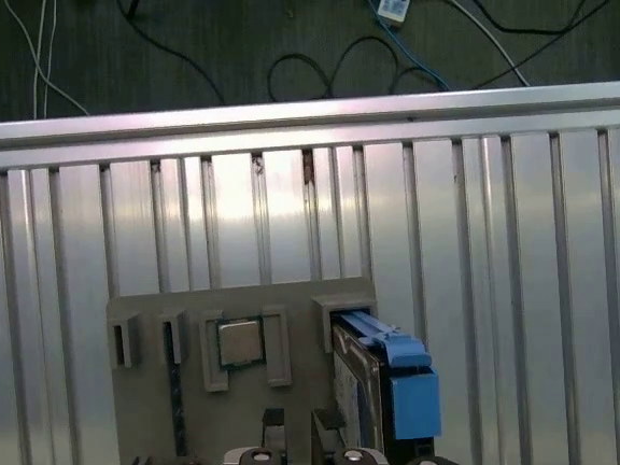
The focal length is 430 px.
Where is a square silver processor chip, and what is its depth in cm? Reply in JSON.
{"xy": [240, 344], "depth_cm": 32.0}
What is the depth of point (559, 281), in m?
0.34
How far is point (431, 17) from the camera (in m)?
1.20
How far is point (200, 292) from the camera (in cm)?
32.8
